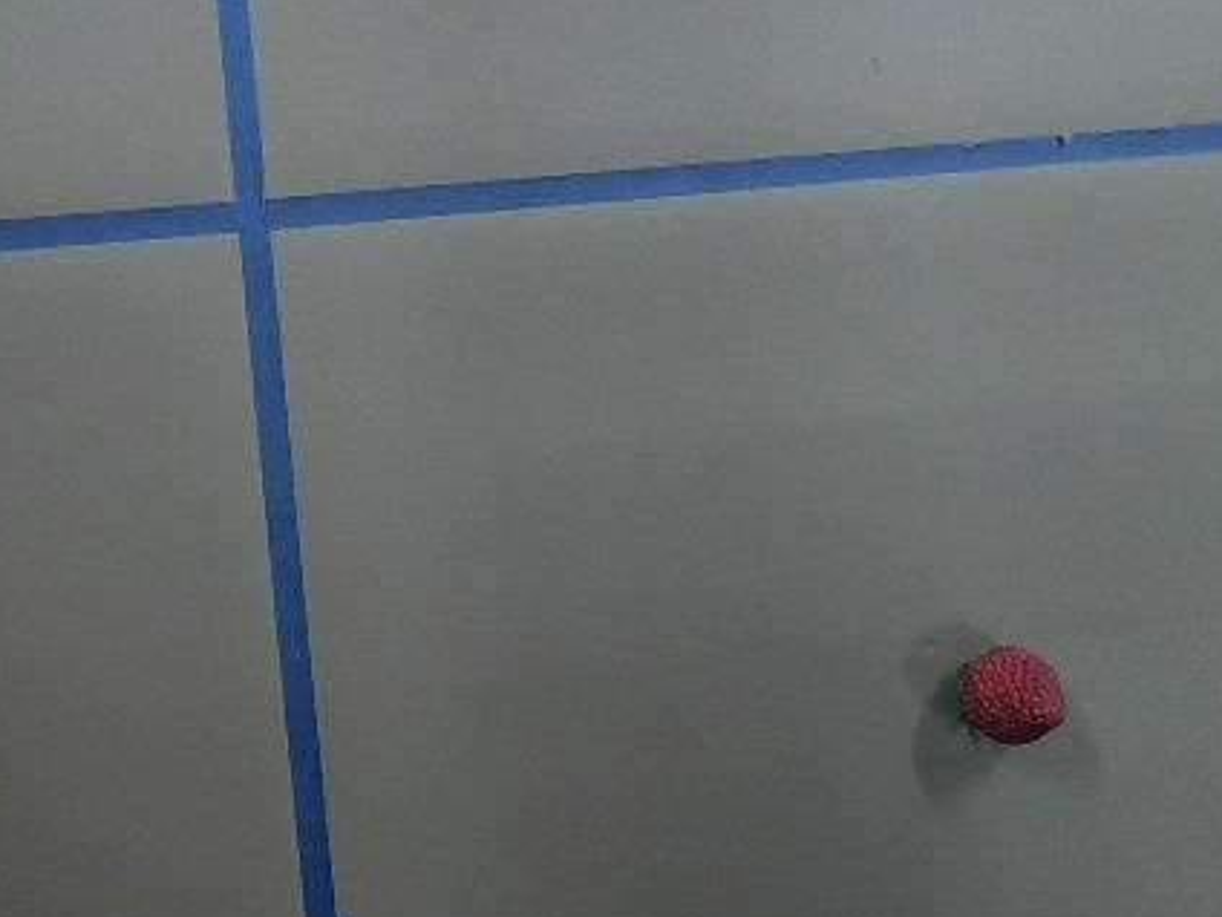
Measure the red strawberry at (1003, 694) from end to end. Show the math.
Real span ≈ 3.0 cm
Endpoints: (961, 694), (1062, 694)
Apparent span = 1062 - 961 = 101 px
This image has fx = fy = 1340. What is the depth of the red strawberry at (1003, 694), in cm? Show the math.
Distance = focal length · real span / apparent span = 1340 · 3.0 / 101 = 39.8 cm
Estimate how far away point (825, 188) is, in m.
0.438
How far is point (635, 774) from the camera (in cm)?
43.4
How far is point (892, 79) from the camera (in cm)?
43.9
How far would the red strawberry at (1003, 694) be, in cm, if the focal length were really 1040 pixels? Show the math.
Distance = focal length · real span / apparent span = 1040 · 3.0 / 101 = 30.9 cm
